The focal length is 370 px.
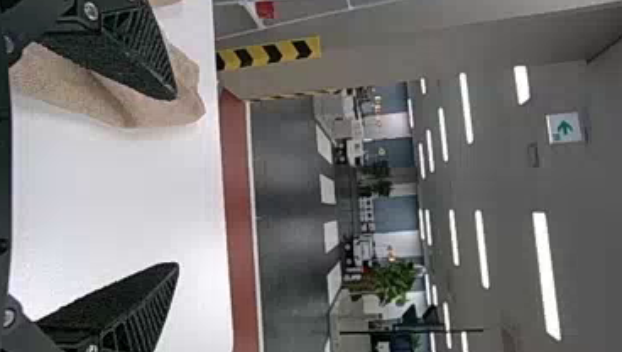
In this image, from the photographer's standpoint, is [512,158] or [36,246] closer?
[36,246]

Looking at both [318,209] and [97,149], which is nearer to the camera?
[97,149]

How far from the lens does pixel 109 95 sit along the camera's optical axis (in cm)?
39.4

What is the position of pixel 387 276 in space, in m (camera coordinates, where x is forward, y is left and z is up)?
(8.888, -1.877, -2.455)

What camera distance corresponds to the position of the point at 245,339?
289.8 centimetres

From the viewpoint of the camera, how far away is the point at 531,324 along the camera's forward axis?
425.1 centimetres

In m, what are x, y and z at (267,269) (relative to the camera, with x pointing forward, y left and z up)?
(3.572, 0.418, -0.913)

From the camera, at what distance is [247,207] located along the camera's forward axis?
3.203 meters

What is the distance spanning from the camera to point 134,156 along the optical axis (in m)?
0.452

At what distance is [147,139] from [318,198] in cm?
615.3

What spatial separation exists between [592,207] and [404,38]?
2.050 metres

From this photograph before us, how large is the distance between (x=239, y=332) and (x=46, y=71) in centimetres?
280.8

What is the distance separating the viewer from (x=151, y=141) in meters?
0.486

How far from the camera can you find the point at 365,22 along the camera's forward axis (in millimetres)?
2197

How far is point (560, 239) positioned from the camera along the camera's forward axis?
3.359m

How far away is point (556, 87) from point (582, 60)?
591 millimetres

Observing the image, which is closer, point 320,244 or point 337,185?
point 320,244
